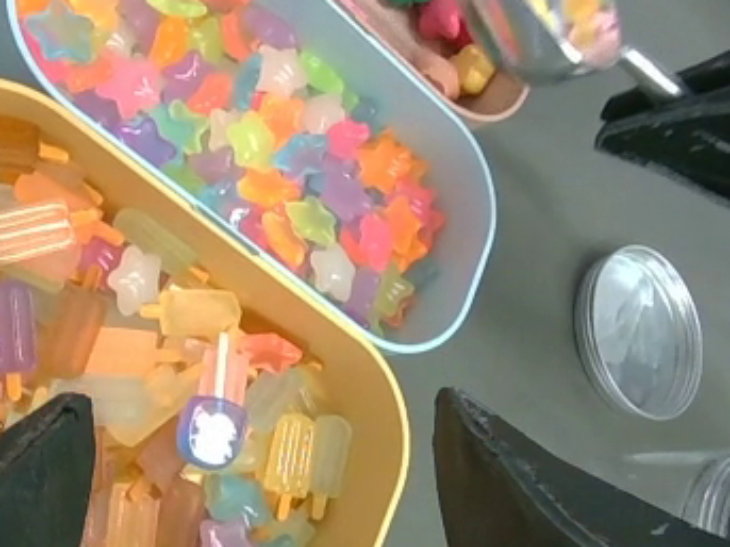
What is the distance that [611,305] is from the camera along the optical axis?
0.423 m

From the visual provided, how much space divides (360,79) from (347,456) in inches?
5.51

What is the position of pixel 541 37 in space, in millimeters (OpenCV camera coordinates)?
(59, -81, 298)

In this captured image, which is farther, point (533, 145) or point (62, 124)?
point (533, 145)

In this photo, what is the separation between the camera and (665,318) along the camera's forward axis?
447 mm

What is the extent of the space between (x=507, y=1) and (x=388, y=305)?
114mm

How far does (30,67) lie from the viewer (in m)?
0.220

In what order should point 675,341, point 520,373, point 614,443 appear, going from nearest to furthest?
1. point 520,373
2. point 614,443
3. point 675,341

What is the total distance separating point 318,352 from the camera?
0.937 feet

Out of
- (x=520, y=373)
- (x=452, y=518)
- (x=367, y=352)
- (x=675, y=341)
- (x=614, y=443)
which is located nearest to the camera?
(x=452, y=518)

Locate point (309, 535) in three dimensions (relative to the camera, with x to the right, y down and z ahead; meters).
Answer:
(-0.019, 0.088, 0.277)

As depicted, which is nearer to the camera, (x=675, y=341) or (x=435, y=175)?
(x=435, y=175)

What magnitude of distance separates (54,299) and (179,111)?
0.265ft

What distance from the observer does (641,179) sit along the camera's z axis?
1.553ft

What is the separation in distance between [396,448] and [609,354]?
177 mm

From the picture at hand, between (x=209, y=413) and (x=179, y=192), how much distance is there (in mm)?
68

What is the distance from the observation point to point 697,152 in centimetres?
33.8

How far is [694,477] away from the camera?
1.460ft

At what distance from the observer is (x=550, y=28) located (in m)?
0.296

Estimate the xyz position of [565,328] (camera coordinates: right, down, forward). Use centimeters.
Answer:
(9.3, 2.7, 40.7)

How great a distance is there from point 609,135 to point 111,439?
0.228m

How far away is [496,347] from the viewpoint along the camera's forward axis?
0.374 meters

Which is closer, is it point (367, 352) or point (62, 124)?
point (62, 124)
